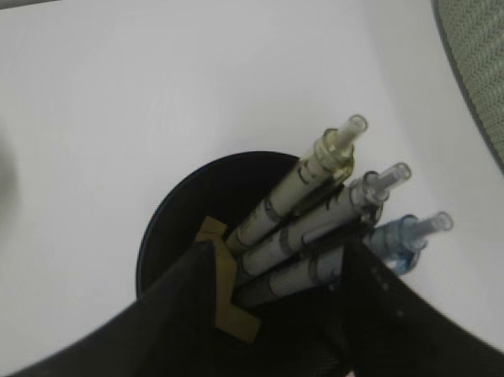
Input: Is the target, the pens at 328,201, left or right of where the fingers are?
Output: Right.
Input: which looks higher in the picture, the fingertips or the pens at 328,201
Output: The pens at 328,201.
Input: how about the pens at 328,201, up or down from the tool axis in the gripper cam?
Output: Up.
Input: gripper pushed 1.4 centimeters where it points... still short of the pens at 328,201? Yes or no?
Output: Yes.
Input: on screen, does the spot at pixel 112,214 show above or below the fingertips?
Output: Above.
